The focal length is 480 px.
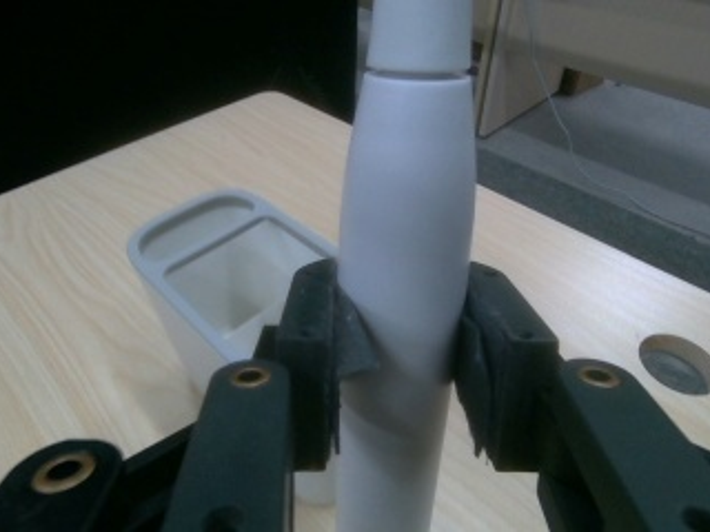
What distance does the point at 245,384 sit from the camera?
6.7 cm

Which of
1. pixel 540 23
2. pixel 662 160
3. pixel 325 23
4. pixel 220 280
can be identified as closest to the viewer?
pixel 220 280

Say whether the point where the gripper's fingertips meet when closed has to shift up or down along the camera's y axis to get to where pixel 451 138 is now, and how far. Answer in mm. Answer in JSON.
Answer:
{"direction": "up", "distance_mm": 27}

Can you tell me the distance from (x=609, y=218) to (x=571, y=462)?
1882 millimetres

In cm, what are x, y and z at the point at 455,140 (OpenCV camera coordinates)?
(1.6, -2.0, 7.8)

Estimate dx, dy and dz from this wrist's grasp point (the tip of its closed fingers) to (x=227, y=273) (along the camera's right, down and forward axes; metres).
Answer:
(-0.084, -0.002, 0.177)

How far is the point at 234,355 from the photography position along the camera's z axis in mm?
196

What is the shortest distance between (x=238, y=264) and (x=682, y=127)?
2.538 metres

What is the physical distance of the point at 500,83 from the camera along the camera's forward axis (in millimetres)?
1984

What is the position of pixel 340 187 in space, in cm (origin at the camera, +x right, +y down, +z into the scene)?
(-1.5, -8.0, 49.1)

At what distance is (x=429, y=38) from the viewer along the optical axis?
0.242 feet

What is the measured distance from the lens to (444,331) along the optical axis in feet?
0.295

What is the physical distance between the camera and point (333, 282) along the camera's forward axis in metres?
0.093

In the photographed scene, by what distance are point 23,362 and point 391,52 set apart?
1.205ft

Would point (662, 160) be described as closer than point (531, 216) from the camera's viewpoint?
No

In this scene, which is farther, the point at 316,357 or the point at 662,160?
the point at 662,160

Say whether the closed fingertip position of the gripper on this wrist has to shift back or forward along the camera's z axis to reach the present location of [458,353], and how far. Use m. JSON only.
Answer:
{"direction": "back", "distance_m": 0.020}

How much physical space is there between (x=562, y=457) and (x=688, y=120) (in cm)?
274.2

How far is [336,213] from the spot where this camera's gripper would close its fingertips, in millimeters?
351

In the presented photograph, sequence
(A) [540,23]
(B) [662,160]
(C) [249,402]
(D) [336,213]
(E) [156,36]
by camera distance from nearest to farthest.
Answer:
(C) [249,402]
(D) [336,213]
(E) [156,36]
(A) [540,23]
(B) [662,160]

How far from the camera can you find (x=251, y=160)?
52.7 cm

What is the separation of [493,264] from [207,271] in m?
0.248

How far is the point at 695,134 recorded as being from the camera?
2.151 metres

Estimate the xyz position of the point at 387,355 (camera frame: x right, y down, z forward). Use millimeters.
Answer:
(6, 17, 90)

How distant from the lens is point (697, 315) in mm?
369

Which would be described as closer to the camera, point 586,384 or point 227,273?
point 586,384

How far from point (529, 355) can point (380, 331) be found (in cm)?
2.7
